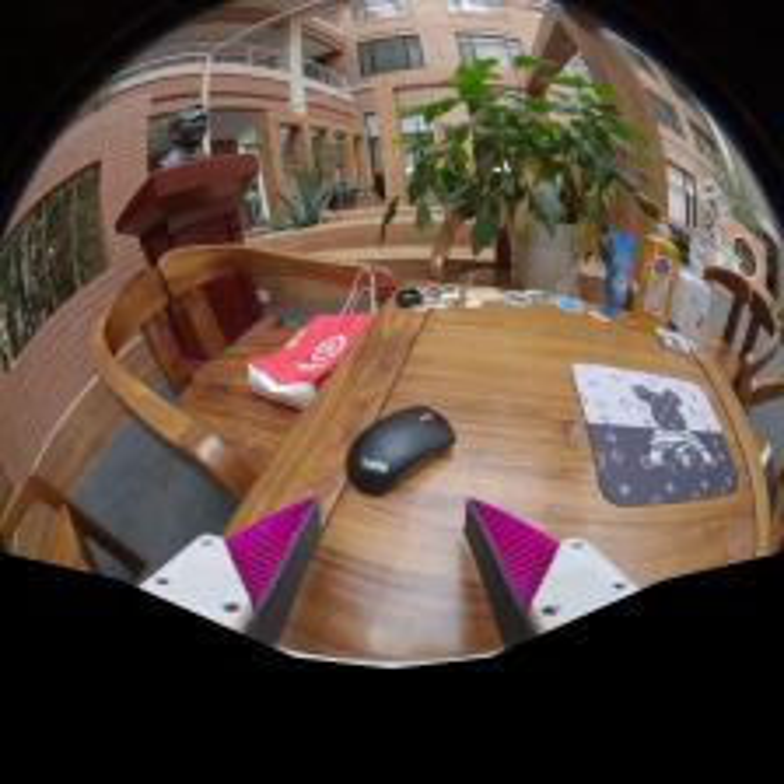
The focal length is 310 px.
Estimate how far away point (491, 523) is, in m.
0.129
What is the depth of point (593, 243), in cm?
67.5
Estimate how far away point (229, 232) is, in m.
1.230
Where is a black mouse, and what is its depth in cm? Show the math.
Location: (397, 446)
Opposite edges: (352, 476), (440, 418)
Apparent size = sqrt((440 - 352)^2 + (476 - 418)^2) = 105 px
True size ≈ 8.8 cm
Distance = focal length * true size / apparent size = 310 * 8.8 / 105 = 26.0 cm
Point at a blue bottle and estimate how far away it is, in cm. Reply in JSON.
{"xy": [621, 246], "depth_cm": 36.6}
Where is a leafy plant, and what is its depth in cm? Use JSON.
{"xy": [516, 166], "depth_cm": 64.8}
